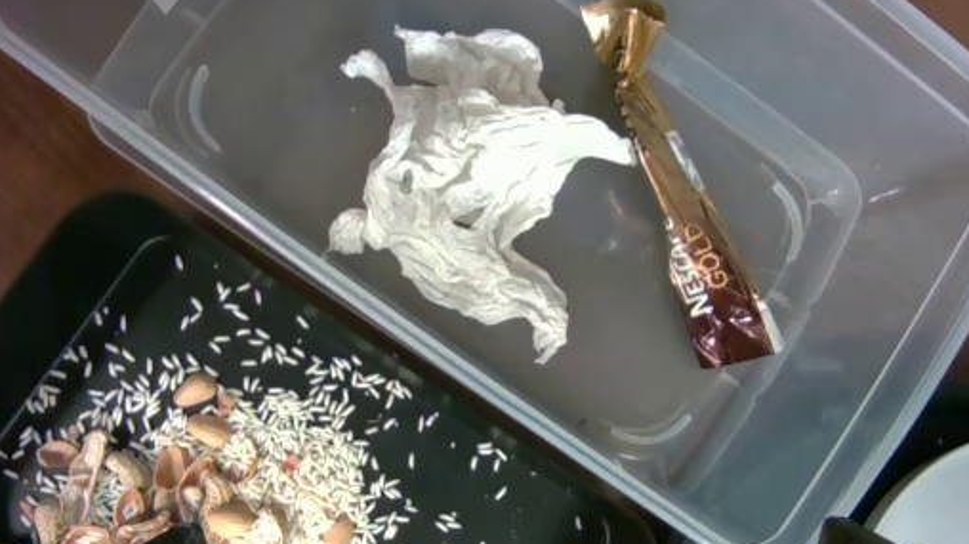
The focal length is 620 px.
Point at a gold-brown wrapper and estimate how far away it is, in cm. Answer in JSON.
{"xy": [731, 325], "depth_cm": 27.1}
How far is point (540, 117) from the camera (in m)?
0.240
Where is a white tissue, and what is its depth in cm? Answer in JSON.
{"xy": [485, 149], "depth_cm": 24.2}
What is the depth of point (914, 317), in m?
0.214
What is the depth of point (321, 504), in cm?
26.9
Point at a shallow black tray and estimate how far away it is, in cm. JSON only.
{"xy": [103, 270], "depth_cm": 26.4}
